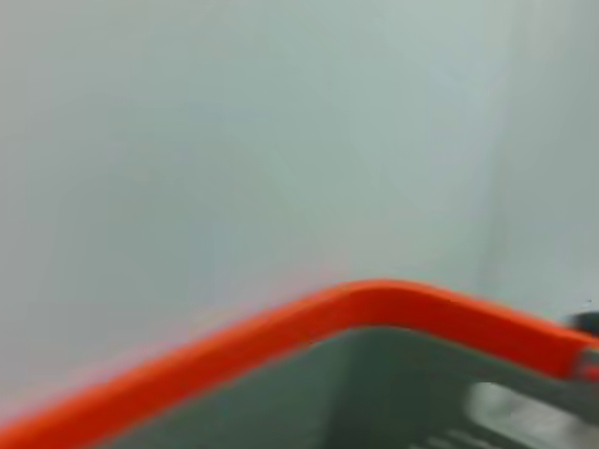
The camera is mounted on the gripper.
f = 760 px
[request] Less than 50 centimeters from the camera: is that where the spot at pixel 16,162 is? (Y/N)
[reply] Y
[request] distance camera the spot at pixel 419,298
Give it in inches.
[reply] 16.0
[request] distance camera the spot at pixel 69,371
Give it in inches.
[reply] 12.4
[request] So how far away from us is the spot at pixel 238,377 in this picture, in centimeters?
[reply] 37.2
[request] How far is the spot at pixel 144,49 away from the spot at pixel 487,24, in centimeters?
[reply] 25.1
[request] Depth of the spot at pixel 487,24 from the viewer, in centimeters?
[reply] 47.0
